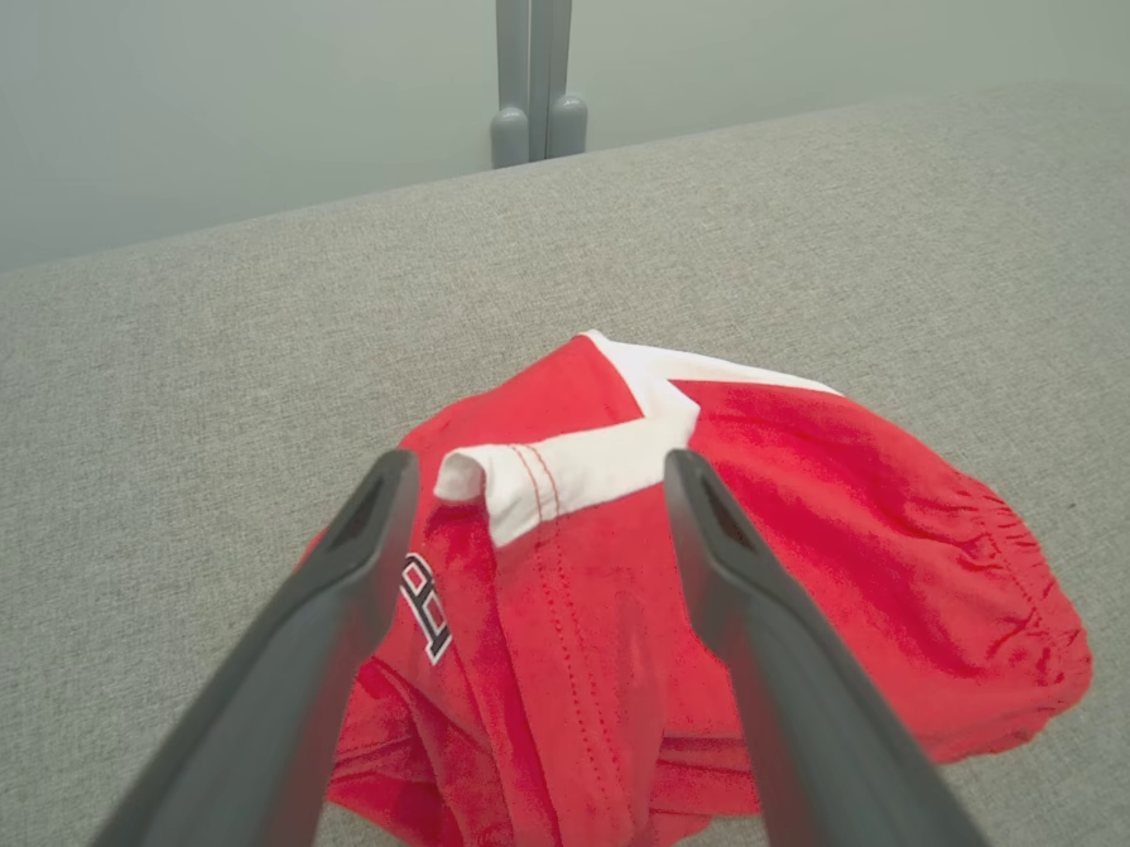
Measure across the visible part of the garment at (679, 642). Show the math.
Physical size ≈ 15.4 cm
Edge pixels: (569, 342), (742, 813)
Apparent size = √((742 − 569)² + (813 − 342)²) = 502 px
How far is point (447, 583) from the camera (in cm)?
14.5
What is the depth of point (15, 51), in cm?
45.1
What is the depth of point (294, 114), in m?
0.563
